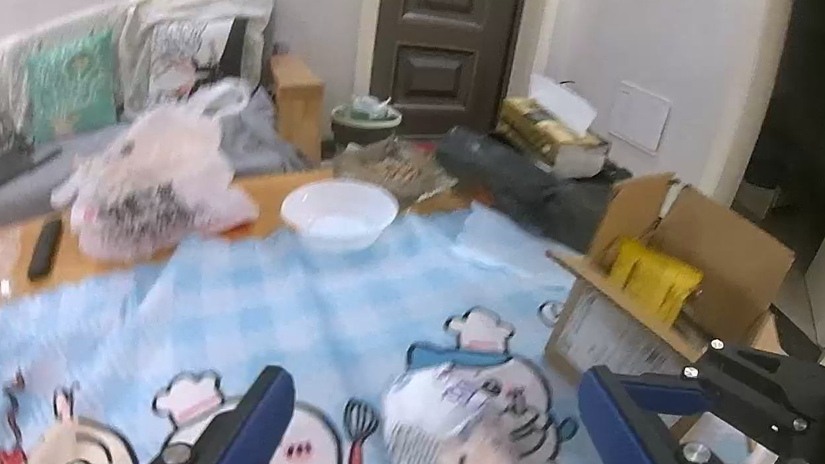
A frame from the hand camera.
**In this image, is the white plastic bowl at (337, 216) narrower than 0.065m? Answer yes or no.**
no

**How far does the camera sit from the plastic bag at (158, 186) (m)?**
~0.345m

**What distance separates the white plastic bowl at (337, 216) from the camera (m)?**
~0.520m

